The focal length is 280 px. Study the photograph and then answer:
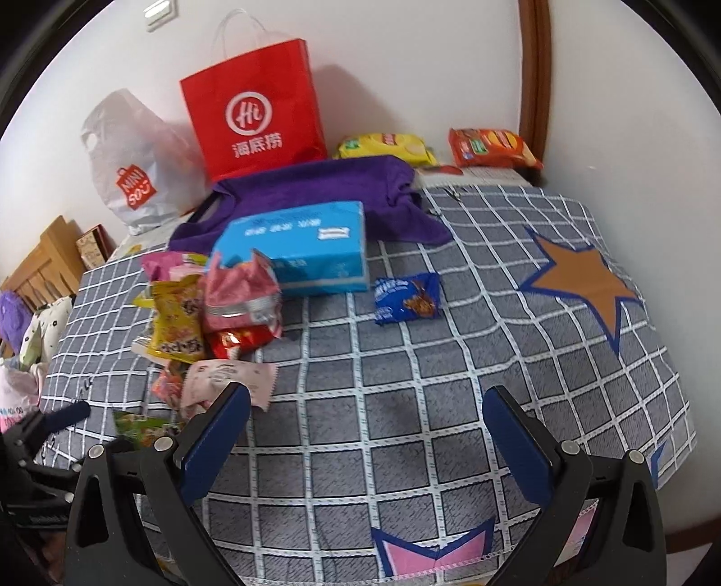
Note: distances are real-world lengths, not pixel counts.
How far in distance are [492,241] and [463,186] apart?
0.136 meters

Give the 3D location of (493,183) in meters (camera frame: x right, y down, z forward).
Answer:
(0.222, -0.215, 0.414)

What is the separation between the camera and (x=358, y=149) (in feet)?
1.465

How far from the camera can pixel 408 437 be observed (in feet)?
0.571

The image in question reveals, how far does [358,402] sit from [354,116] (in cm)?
55.1

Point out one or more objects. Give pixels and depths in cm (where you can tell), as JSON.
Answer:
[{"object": "blue tissue box", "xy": [302, 253], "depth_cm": 22.9}, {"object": "purple cloth", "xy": [316, 189], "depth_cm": 42.3}, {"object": "red paper bag", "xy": [257, 113], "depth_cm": 36.4}, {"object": "white plastic bag", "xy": [131, 171]}, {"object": "blue packet", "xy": [408, 298], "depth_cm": 23.7}]

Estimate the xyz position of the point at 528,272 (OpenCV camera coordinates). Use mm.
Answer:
(174, -37, 260)

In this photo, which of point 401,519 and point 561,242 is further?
point 561,242

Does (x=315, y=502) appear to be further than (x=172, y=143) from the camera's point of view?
No

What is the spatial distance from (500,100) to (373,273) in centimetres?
55.1

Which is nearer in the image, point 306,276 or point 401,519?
point 401,519

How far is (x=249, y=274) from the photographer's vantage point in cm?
20.6

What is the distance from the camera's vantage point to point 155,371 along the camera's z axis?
21.7 cm

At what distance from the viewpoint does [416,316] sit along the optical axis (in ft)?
0.780

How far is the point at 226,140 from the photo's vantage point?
1.293 ft

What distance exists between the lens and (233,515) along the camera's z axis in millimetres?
140

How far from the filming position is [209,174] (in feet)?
1.530

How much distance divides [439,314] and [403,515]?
0.548 ft
